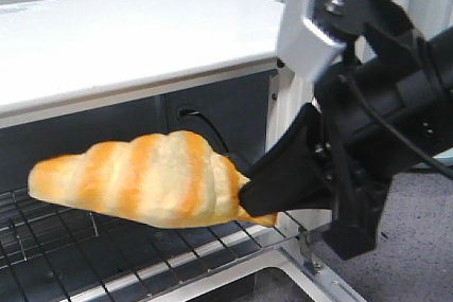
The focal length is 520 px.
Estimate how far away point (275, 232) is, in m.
0.444
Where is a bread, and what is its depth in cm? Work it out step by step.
Location: (164, 181)
Edges: (29, 183), (245, 177)
Size in pixels = sqrt((245 - 29)^2 + (183 - 177)^2) = 216 px
Real size: about 12.5 cm
Distance from the camera = focal length * real size / size in pixels = 520 * 12.5 / 216 = 30.1 cm
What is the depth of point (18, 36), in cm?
35.7
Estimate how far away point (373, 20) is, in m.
0.227
